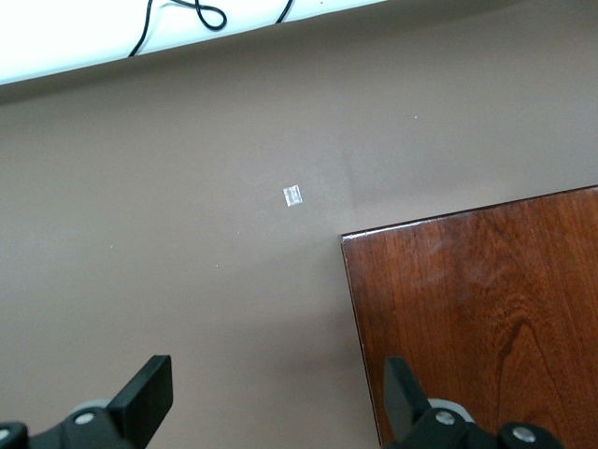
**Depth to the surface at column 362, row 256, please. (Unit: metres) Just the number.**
0.360

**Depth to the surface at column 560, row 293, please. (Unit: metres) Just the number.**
0.345

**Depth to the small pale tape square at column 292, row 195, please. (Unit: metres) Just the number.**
0.575

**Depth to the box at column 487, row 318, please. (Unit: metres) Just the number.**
0.350

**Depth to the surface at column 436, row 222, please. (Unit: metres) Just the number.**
0.355

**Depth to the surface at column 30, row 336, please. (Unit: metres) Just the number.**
0.603

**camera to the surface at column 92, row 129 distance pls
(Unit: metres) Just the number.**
0.601

